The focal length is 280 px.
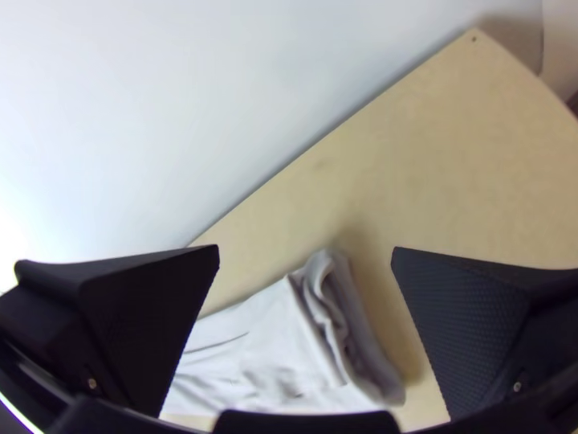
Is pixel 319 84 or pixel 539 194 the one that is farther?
pixel 319 84

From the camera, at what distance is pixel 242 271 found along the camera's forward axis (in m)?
0.446

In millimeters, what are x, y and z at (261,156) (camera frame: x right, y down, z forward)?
(-46, -99, 444)

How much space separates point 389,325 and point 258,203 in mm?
282

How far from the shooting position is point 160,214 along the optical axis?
49.9cm

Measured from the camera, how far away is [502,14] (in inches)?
10.66

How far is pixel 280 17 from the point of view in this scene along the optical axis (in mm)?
252

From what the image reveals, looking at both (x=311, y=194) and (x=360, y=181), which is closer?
(x=360, y=181)

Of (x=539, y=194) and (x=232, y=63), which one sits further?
(x=232, y=63)

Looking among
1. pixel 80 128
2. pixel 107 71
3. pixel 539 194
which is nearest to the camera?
pixel 539 194

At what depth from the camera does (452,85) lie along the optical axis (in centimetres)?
27.4

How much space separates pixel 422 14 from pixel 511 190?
26.7 centimetres

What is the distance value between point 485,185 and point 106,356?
0.316 m

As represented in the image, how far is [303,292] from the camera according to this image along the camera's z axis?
32.2 cm

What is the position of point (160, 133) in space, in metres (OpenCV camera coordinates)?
(-0.183, -0.112, 0.347)

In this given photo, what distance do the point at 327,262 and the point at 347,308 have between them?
60mm

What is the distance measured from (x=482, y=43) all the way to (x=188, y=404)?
32.28 inches

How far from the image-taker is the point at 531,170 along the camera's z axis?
7.82 inches

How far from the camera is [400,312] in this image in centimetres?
27.0

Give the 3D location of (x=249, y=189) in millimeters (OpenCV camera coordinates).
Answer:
(-74, -51, 510)

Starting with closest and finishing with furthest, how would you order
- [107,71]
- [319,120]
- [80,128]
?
[107,71]
[80,128]
[319,120]

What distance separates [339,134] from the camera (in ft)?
1.240

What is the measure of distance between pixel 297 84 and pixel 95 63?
0.883 ft
